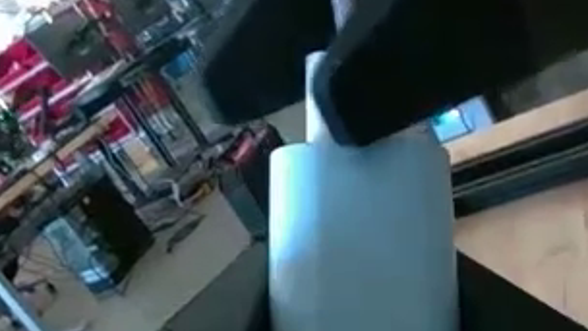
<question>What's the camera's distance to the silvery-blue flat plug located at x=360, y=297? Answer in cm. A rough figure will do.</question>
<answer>8 cm.</answer>
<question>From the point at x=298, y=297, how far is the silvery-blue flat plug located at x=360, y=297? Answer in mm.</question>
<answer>8 mm.</answer>
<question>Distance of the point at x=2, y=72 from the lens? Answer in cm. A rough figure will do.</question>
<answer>414 cm.</answer>
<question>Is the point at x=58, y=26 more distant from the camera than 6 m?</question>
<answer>No.</answer>
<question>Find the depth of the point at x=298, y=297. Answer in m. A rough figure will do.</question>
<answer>0.09 m.</answer>
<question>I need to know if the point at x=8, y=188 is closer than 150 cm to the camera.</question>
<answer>No.</answer>
